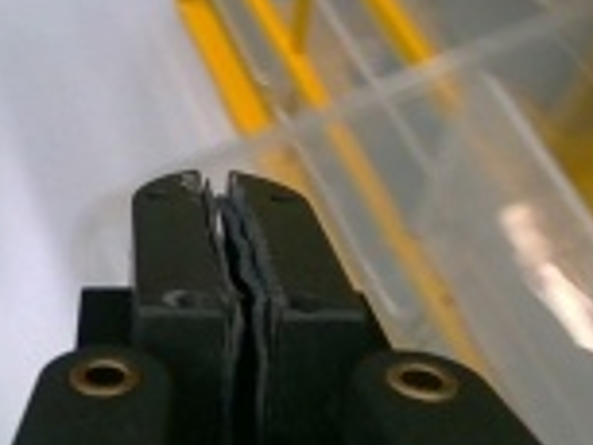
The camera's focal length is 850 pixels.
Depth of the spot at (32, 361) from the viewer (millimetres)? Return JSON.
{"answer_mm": 422}
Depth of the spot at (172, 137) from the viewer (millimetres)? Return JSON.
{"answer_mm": 483}
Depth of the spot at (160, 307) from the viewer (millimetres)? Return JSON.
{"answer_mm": 76}
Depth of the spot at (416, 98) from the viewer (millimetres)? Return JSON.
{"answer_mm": 161}
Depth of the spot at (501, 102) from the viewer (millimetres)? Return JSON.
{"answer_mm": 160}
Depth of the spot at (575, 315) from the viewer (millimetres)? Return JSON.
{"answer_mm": 168}
